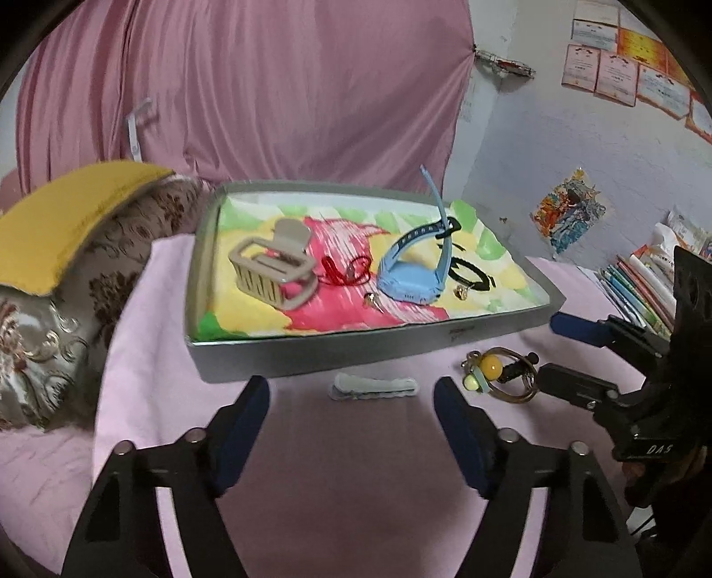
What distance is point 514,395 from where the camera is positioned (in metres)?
0.174

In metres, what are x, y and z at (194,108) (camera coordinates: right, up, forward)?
(-0.674, 0.864, 0.784)

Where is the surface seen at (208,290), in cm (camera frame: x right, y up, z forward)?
(-10.4, 1.4, 18.1)

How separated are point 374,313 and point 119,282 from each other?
1.512 feet

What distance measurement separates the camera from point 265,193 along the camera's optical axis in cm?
30.3

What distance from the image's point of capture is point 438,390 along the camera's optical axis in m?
0.103

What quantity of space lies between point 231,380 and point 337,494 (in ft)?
0.275

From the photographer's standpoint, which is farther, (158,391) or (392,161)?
(392,161)

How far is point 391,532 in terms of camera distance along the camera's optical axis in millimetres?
98

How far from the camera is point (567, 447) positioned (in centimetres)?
14.2

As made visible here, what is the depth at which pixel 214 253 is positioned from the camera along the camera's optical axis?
21.8 cm

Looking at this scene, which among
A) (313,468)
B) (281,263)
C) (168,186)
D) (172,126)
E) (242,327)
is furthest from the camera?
(172,126)

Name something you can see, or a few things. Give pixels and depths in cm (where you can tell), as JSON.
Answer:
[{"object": "yellow cushion", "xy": [58, 227]}, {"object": "red cord", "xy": [331, 268]}, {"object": "pink cloth", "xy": [356, 467], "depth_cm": 12.2}, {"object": "grey tray", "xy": [356, 351], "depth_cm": 15.3}, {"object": "small pale hair clip", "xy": [374, 386], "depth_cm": 15.5}, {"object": "blue watch", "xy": [416, 280], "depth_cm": 21.7}]

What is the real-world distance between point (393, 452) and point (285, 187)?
1.013ft

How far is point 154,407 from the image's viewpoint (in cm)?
11.4

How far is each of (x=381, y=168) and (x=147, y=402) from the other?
1.354 meters

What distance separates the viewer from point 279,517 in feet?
0.311

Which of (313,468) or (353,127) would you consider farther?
(353,127)
